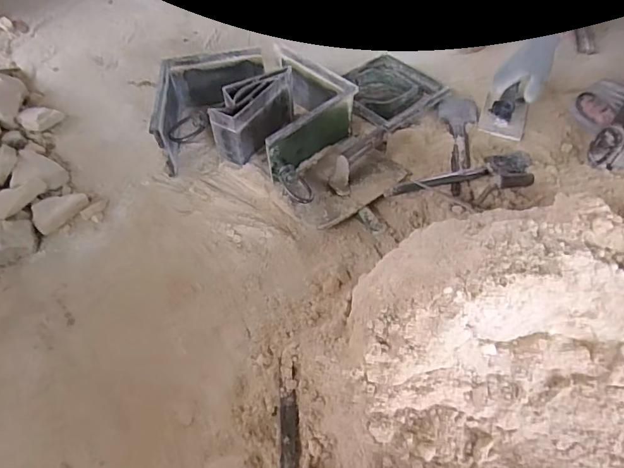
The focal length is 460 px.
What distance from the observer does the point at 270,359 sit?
0.636 metres

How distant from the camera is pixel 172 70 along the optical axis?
0.941m

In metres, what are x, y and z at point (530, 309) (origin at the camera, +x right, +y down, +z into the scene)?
(0.232, 0.081, 0.493)

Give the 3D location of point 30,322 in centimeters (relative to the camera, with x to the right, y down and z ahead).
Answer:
(-44.0, 13.8, 70.5)

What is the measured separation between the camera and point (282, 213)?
2.626 feet

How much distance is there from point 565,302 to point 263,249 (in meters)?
0.445

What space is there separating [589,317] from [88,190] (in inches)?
32.80

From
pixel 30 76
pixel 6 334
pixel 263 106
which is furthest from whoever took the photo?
pixel 30 76

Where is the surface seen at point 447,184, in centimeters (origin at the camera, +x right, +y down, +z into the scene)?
(24.0, -8.7, 81.4)

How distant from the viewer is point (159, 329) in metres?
0.686

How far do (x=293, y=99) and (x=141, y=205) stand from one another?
37.3 centimetres

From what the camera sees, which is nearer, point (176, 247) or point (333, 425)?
point (333, 425)

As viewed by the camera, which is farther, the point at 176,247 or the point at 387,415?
the point at 176,247

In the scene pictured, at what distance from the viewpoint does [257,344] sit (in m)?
0.660

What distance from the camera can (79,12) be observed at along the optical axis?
1283 mm

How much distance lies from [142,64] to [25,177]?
0.437 meters

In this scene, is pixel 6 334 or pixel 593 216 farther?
pixel 6 334

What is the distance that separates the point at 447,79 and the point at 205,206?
0.642 meters

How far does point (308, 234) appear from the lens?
784 mm

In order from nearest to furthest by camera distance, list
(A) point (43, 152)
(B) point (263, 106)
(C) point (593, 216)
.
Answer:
(C) point (593, 216), (B) point (263, 106), (A) point (43, 152)

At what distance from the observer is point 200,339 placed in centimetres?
67.9

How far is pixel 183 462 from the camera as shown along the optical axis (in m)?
0.577

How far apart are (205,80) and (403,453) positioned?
797 mm
